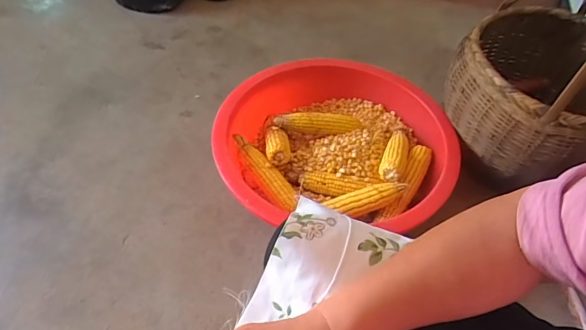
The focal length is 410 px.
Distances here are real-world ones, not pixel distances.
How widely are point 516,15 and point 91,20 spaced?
1.251 m

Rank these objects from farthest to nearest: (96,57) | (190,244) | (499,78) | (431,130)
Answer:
(96,57), (431,130), (190,244), (499,78)

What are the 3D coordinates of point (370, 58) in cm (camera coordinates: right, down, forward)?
(26.4, -36.4, 138.9)

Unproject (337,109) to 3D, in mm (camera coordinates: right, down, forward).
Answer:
(120, -147, 1087)

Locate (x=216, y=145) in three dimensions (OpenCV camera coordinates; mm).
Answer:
(-154, -39, 825)

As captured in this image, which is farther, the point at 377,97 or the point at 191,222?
the point at 377,97

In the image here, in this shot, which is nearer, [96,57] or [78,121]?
[78,121]

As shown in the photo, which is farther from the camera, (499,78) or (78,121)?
(78,121)

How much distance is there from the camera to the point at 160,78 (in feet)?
3.879

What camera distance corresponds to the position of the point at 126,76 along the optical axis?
1.187 meters

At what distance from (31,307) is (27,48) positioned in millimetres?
869

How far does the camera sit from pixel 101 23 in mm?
1320

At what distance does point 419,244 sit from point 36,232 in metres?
0.821

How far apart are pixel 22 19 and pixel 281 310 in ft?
4.675

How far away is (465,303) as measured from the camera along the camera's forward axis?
335mm

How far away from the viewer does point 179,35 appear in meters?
1.316

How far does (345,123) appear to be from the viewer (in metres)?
0.955

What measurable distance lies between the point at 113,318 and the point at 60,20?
1.071m

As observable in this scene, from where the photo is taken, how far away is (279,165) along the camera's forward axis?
0.871 meters

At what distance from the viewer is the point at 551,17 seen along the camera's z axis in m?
0.945

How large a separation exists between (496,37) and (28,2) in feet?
4.952

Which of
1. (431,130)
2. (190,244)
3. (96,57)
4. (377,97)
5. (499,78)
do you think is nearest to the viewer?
(499,78)

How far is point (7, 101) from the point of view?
1102 millimetres
